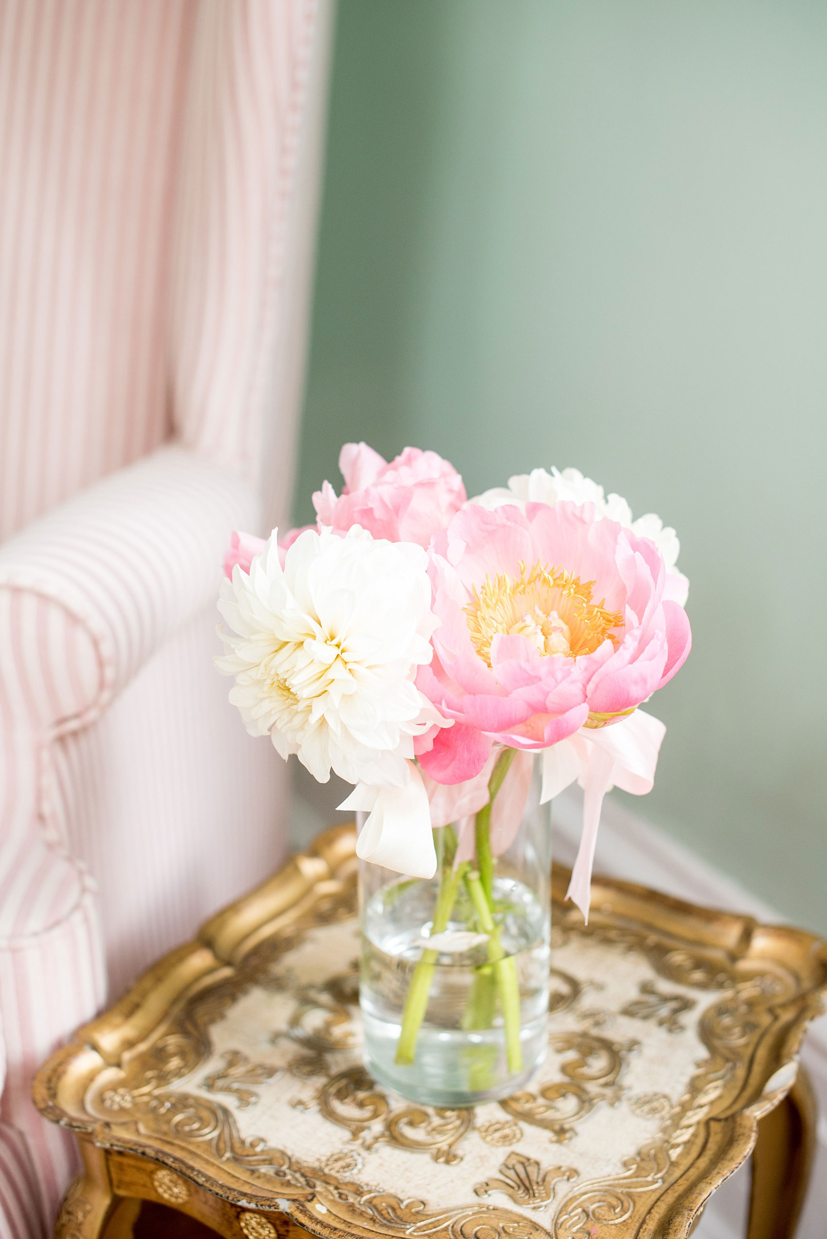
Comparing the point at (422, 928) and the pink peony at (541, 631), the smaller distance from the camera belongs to the pink peony at (541, 631).
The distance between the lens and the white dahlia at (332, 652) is thirty-one inches.
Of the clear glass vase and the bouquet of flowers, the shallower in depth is the bouquet of flowers.
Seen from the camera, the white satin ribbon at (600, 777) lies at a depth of thirty-four inches.
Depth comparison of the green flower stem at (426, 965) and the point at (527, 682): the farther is the green flower stem at (426, 965).
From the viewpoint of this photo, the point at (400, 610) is thirty-one inches away.
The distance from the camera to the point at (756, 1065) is forty inches.
